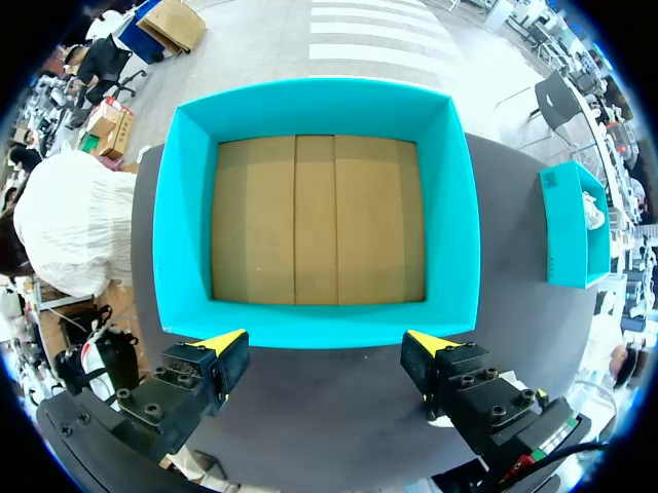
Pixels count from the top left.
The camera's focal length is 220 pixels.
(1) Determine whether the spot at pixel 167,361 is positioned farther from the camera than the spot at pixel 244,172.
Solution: nope
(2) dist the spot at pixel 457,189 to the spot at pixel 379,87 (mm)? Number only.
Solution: 160
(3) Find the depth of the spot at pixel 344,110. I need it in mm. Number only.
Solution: 263
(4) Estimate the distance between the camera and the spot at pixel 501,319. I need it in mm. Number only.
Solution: 342
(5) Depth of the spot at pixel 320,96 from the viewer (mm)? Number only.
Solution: 230
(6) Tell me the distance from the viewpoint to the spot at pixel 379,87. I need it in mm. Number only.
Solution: 208
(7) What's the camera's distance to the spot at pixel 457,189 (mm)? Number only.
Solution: 230
